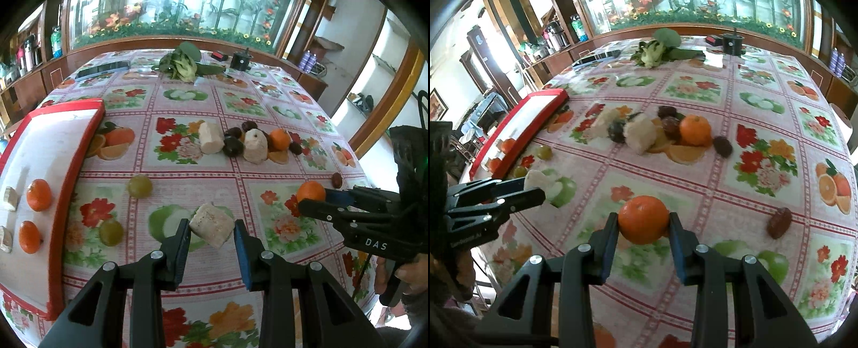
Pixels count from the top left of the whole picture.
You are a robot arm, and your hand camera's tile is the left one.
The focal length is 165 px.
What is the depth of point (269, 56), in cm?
101.1
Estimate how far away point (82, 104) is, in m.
0.18
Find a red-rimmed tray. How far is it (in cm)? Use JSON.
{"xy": [72, 171], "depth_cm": 12.6}
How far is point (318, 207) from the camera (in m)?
0.14
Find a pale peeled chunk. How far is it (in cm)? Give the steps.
Position in the image: (213, 228)
Edge pixels: (196, 210), (230, 236)
Apparent size = √((230 − 196)² + (236 − 210)²) = 43 px
Real size ≈ 2.9 cm
Distance from the camera = focal length × real size / apparent size = 165 × 2.9 / 43 = 11.1 cm
